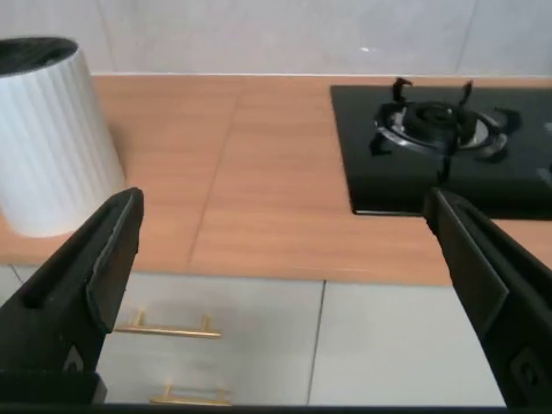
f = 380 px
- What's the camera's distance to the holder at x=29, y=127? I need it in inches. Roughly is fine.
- 14 in
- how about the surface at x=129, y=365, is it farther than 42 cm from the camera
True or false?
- true
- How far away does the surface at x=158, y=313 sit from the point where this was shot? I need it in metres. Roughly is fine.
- 0.47 m
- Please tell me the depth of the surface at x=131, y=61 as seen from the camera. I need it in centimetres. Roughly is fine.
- 87 cm
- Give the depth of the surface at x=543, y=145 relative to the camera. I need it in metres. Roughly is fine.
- 0.60 m
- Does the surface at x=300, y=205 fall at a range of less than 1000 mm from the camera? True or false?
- true
